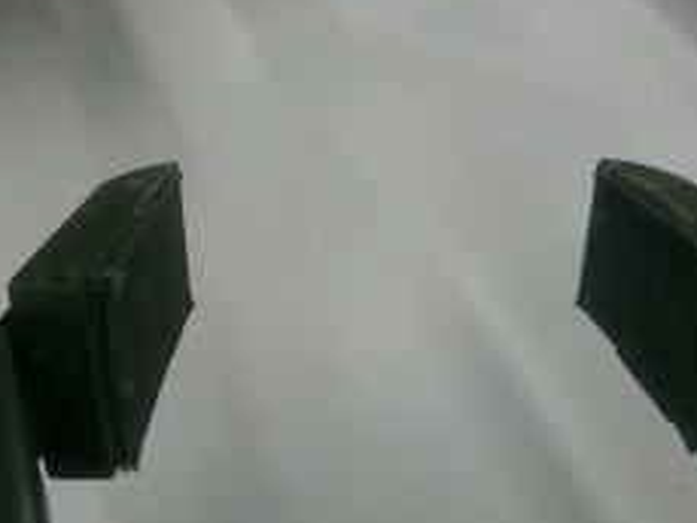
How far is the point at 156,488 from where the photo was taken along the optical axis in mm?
186

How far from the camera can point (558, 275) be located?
0.584 ft

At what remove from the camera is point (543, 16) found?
8.43 inches

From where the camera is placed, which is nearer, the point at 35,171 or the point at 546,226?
the point at 546,226

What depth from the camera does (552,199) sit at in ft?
0.615

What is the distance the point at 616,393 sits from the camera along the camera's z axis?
16.2 cm

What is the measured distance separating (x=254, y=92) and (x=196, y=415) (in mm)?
115

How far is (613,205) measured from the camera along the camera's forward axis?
0.309ft

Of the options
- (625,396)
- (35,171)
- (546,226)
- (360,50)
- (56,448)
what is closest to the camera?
(56,448)

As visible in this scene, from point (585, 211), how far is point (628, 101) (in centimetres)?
3.8

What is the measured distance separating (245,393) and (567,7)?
0.523 feet

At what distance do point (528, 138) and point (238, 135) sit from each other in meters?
0.099

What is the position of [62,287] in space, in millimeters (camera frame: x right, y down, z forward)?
(-29, 3, 67)

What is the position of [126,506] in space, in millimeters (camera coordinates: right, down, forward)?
(-62, 68, 186)

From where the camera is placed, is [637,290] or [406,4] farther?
[406,4]

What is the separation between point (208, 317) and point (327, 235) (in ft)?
0.146

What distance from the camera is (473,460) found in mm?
165

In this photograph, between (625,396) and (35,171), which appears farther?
(35,171)

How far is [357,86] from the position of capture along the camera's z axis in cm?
22.5

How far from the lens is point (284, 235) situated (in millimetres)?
208

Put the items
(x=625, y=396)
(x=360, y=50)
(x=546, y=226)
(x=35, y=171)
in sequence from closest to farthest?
(x=625, y=396) → (x=546, y=226) → (x=360, y=50) → (x=35, y=171)

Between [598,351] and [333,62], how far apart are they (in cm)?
13.2

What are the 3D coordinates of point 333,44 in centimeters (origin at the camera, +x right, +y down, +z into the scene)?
(-0.6, -7.9, 23.6)
